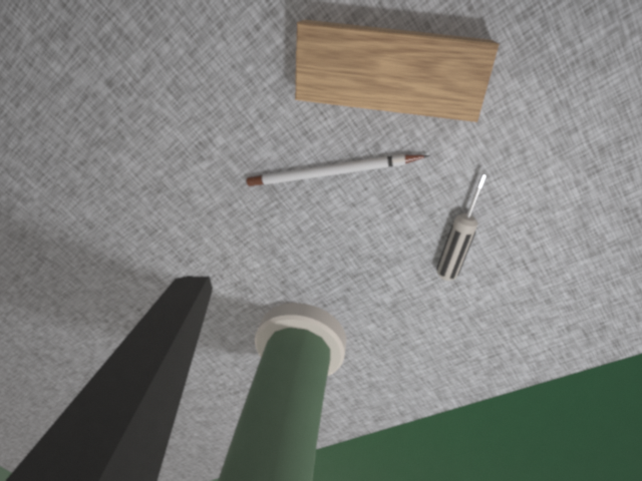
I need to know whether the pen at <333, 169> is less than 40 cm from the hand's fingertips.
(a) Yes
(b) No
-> a
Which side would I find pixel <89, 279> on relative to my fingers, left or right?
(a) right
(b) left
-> b
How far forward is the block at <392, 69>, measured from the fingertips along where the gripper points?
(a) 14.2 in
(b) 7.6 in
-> b
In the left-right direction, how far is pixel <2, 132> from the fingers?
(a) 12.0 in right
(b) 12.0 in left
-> b
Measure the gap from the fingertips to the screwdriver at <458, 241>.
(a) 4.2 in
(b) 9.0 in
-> b
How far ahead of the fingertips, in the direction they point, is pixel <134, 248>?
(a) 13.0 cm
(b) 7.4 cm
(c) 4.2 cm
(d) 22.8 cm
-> d
